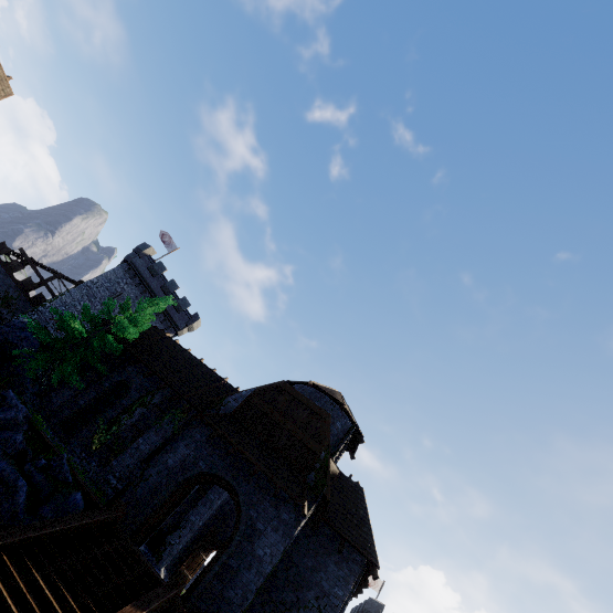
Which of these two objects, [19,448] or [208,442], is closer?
[19,448]

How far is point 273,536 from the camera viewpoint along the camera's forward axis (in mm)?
13423

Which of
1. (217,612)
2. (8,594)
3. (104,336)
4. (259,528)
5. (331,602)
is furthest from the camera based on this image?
(104,336)

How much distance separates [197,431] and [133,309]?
27.8m

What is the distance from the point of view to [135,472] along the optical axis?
56.0 feet

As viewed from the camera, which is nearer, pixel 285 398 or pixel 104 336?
pixel 285 398

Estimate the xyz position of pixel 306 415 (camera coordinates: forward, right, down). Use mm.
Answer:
(17213, -58, 5308)

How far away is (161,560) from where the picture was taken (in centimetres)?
1907

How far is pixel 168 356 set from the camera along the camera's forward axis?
23002 mm

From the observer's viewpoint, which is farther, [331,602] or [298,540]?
[298,540]

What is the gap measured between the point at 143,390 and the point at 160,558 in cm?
908

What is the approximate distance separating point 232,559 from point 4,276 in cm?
3621

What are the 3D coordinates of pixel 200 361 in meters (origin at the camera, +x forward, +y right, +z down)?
(24.06, -7.37, 3.81)

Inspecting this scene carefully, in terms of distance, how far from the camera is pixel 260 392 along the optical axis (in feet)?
58.3

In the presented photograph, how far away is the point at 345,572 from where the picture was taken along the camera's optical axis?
1541 cm

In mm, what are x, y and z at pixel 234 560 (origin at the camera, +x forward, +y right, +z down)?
(12788, -2641, 9202)

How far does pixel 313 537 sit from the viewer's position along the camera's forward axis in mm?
16187

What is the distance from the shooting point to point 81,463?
55.7 ft

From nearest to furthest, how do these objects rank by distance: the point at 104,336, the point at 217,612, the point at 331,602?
the point at 217,612
the point at 331,602
the point at 104,336

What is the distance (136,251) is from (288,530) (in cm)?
3579

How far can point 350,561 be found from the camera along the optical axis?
1572cm

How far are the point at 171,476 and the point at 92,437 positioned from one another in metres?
6.51

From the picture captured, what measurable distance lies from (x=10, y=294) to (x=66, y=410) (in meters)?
22.8
